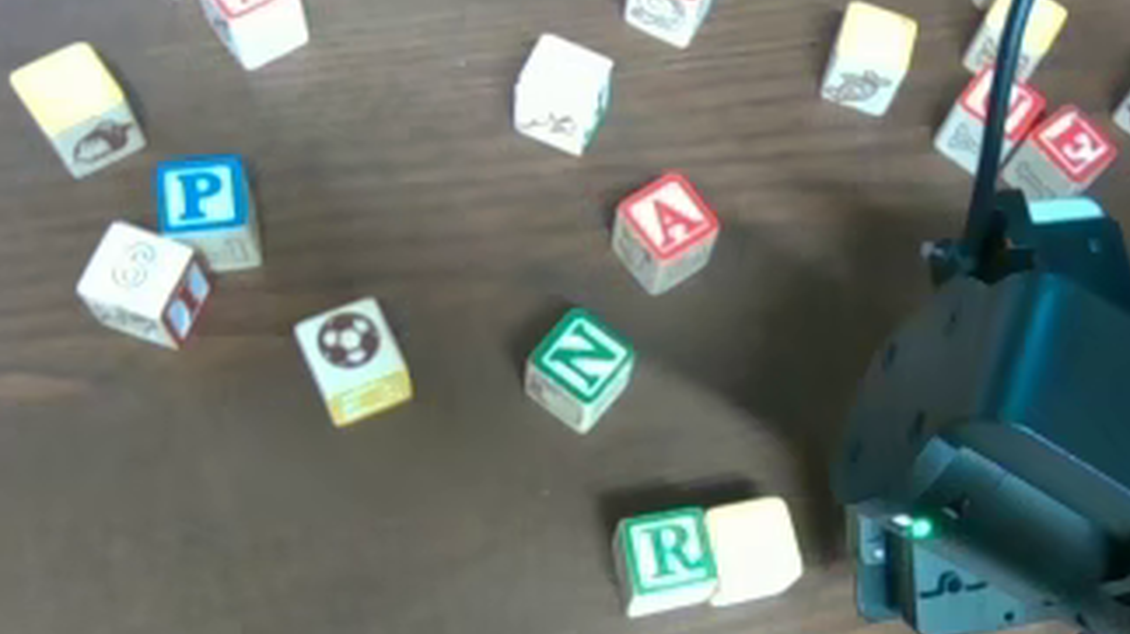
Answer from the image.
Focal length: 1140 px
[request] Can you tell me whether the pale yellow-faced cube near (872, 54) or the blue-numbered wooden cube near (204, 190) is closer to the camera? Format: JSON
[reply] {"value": "blue-numbered wooden cube"}
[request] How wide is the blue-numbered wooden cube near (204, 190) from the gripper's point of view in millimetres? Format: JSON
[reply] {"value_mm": 32}
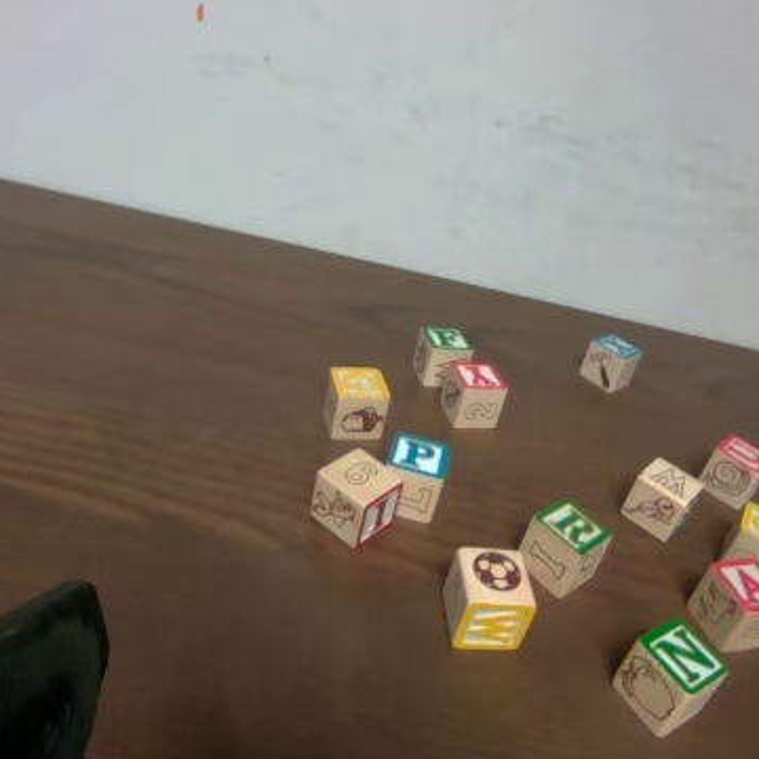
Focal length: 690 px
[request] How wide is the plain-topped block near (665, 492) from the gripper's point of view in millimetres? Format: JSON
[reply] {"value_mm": 30}
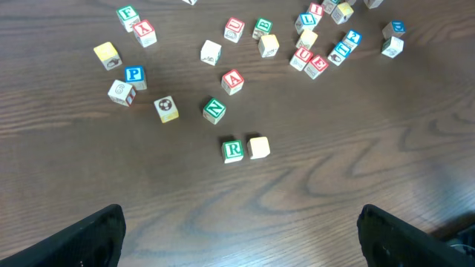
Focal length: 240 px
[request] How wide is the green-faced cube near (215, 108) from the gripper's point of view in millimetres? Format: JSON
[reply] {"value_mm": 39}
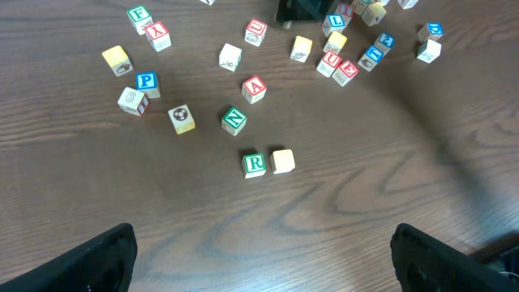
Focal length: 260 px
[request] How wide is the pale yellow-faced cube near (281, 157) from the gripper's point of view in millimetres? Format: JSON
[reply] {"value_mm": 36}
